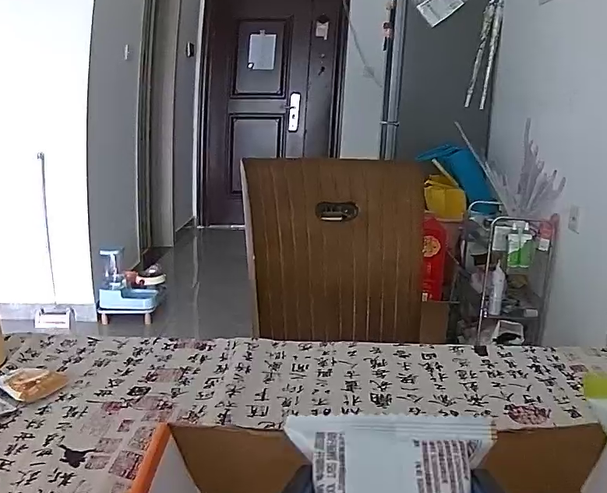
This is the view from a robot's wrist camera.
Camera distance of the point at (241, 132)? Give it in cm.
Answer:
470.2 centimetres, roughly.
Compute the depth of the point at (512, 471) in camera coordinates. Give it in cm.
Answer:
Around 37.1 centimetres.
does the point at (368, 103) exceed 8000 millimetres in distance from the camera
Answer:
nope
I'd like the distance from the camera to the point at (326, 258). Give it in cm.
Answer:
Its depth is about 119.7 centimetres.
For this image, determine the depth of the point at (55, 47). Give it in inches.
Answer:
I'd say 97.4 inches.
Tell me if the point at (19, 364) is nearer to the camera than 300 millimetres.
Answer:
nope
